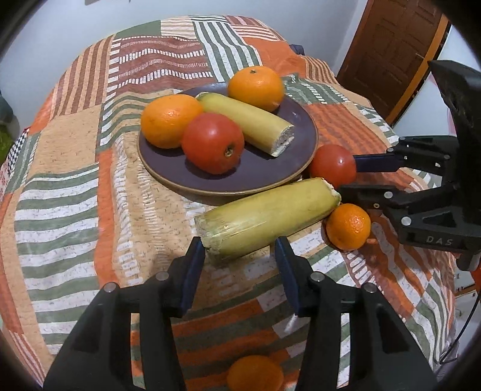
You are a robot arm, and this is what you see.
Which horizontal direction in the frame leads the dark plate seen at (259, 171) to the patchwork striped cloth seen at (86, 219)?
left
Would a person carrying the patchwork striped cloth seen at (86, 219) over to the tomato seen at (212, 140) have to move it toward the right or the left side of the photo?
right
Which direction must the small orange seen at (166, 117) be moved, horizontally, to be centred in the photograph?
right
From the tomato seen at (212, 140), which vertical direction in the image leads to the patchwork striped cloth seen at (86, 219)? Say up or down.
down
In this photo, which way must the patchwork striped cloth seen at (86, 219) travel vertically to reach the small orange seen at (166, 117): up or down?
up
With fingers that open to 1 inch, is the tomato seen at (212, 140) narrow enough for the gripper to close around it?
no
